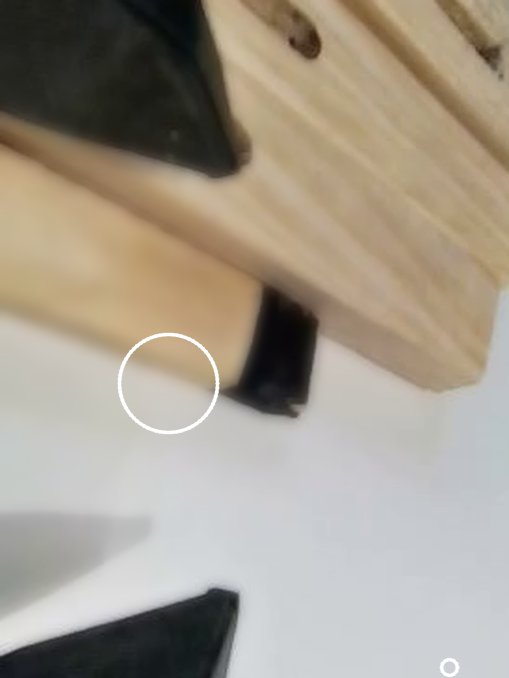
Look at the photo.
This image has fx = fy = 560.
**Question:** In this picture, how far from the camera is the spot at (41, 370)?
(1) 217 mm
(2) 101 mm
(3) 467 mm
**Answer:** (2) 101 mm

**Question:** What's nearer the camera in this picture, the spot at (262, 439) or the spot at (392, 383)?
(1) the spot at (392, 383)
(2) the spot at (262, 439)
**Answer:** (2) the spot at (262, 439)

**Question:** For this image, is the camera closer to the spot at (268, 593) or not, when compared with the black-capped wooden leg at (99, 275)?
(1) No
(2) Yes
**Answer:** (1) No

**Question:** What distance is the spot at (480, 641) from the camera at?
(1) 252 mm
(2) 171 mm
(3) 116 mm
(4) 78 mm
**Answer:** (2) 171 mm

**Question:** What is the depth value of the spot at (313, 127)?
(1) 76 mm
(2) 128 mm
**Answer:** (2) 128 mm

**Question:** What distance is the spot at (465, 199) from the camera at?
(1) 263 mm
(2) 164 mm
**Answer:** (2) 164 mm

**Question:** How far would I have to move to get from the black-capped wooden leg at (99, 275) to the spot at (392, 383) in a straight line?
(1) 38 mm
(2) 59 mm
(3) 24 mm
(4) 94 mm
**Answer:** (4) 94 mm

